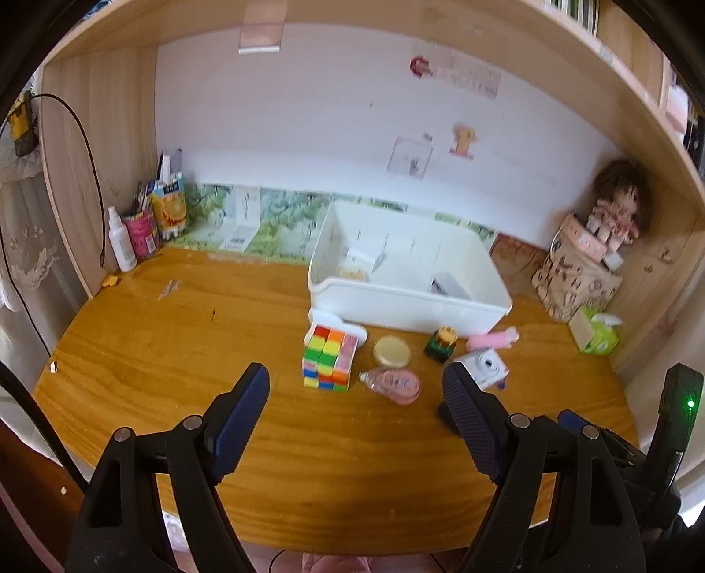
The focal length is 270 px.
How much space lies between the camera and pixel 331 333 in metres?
0.320

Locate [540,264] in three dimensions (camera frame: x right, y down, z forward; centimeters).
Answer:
(48.2, -7.9, 57.4)

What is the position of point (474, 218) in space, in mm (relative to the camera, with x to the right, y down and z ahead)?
(257, -161, 518)

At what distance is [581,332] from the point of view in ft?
1.466

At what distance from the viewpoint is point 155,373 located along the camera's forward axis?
281 mm

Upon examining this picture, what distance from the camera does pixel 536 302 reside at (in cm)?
54.2

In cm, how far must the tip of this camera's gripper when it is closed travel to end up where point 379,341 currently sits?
24.7

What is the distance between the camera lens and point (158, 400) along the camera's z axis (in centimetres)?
25.6

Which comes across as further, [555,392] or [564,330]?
[564,330]

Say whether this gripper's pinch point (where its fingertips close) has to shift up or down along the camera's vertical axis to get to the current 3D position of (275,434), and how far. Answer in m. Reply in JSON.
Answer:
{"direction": "down", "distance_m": 0.123}

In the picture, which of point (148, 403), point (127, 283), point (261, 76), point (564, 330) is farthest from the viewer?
point (564, 330)

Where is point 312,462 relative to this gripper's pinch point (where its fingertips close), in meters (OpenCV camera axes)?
(-0.044, 0.147, 0.121)

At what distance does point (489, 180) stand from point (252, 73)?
19.65 inches

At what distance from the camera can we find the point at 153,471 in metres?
0.055

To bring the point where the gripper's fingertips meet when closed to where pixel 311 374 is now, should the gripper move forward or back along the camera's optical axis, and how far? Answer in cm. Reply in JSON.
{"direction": "forward", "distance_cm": 17.2}

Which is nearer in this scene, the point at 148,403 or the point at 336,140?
the point at 148,403

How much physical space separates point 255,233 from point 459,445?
21.16 inches

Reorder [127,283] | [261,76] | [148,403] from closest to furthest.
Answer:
[148,403] → [261,76] → [127,283]

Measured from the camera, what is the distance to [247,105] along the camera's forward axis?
1.263 feet

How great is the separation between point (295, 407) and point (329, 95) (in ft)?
1.600

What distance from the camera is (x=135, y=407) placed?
0.782 ft

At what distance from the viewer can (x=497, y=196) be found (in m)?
0.478

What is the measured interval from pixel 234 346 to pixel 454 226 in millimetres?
472

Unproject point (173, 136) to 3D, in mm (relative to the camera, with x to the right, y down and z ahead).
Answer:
(-384, -338, 410)

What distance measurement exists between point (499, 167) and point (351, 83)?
12.64 inches

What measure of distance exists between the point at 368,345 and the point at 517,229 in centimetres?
43.7
